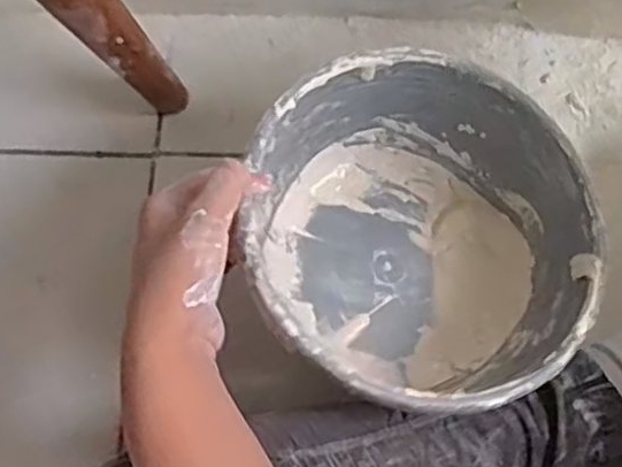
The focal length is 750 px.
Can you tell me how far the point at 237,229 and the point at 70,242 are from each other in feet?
0.83

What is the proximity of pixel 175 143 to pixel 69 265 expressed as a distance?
5.13 inches

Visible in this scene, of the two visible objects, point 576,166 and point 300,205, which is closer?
point 576,166

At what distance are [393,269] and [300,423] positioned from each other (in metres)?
0.14

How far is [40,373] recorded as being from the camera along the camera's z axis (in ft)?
2.03

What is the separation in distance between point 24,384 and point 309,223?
262 millimetres

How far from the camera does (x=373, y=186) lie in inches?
22.95

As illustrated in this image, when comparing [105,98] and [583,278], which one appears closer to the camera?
[583,278]

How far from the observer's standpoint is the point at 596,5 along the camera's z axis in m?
0.57

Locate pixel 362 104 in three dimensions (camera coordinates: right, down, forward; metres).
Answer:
(0.038, -0.094, 0.541)

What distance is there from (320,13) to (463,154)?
0.17 m

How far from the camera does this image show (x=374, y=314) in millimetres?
548

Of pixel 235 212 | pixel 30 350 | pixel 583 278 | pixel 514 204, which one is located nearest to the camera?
pixel 235 212

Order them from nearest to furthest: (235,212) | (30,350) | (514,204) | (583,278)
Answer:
(235,212) → (583,278) → (514,204) → (30,350)

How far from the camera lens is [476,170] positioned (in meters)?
0.57

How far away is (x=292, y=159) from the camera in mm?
540

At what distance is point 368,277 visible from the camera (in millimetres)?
557

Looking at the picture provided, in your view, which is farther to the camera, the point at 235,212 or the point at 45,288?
the point at 45,288

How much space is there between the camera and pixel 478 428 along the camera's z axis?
1.544 ft

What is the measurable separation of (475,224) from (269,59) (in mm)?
222

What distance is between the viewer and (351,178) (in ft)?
1.90

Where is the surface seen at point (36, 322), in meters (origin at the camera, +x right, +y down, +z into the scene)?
(-0.218, 0.072, 0.629)

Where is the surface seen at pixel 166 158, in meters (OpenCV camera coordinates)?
(-0.118, -0.062, 0.638)
